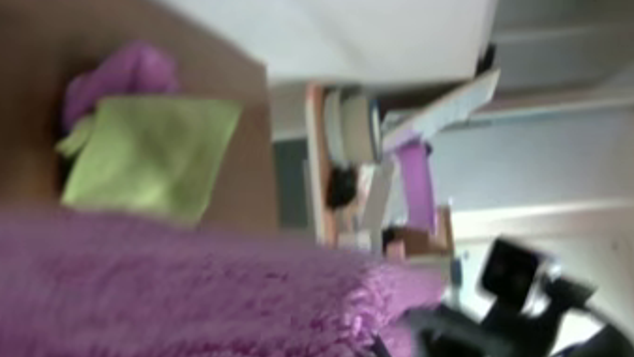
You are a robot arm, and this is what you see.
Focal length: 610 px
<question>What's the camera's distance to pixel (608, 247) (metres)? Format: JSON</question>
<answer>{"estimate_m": 3.027}</answer>
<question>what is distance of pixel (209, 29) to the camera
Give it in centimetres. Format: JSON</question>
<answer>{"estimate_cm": 77.3}</answer>
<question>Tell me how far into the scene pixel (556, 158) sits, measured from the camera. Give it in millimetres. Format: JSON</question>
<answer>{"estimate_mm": 3032}</answer>
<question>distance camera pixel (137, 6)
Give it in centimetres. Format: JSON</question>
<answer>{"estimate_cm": 58.3}</answer>
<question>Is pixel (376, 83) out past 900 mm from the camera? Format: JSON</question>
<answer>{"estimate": true}</answer>
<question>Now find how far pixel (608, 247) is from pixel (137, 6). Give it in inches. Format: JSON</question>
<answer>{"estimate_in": 117.3}</answer>
